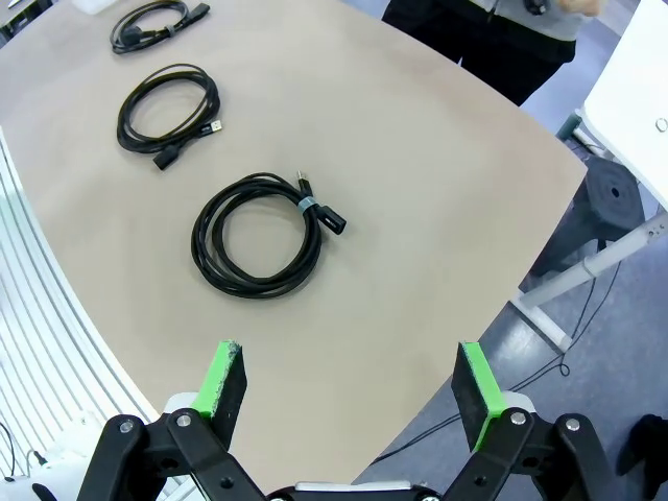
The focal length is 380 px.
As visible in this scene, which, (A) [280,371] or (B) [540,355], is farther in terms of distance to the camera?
(B) [540,355]

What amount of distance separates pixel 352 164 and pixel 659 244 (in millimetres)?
1805

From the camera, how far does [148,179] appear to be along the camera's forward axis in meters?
0.425

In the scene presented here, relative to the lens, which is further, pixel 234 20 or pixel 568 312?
pixel 568 312

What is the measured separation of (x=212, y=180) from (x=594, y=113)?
1.999 ft

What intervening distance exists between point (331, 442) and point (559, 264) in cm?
130.3

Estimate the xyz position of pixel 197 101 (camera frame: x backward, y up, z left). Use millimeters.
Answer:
(-467, 217, 190)

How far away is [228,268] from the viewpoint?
383 mm

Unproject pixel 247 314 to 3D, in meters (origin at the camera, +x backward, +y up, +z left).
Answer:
(-0.371, -0.056, 0.088)

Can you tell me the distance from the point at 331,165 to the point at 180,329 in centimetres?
24.8

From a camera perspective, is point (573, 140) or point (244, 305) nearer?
point (244, 305)

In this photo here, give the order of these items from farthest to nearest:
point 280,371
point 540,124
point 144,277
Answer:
point 540,124
point 144,277
point 280,371

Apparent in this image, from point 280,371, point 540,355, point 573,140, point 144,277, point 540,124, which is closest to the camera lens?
point 280,371

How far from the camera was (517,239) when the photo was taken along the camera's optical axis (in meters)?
0.403

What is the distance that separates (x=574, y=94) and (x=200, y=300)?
2.190m

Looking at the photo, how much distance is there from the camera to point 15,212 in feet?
1.888

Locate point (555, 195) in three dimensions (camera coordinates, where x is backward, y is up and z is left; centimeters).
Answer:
(-42.4, 8.1, -28.3)

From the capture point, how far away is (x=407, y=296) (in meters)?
0.379

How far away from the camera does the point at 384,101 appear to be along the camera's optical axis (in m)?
0.465

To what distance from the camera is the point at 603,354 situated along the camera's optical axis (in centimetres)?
118.8

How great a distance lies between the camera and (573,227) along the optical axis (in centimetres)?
106.4

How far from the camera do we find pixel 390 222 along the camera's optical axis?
0.407 m

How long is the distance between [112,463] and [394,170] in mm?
409
